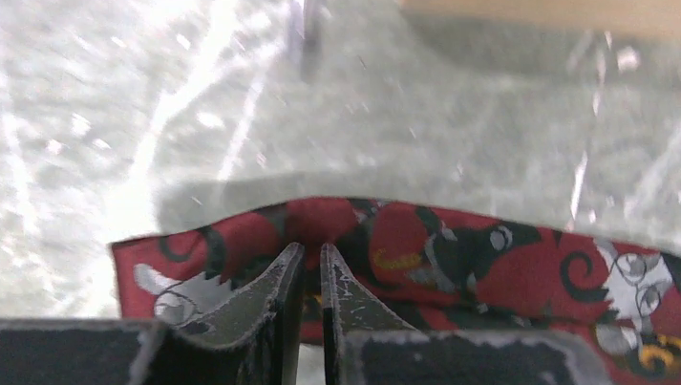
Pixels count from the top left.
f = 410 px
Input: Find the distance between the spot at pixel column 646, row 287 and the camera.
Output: About 16.4 centimetres
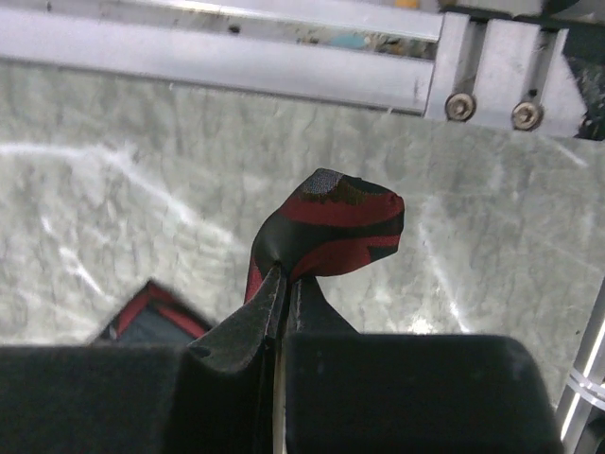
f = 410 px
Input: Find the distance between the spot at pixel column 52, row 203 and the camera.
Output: About 17.8 centimetres
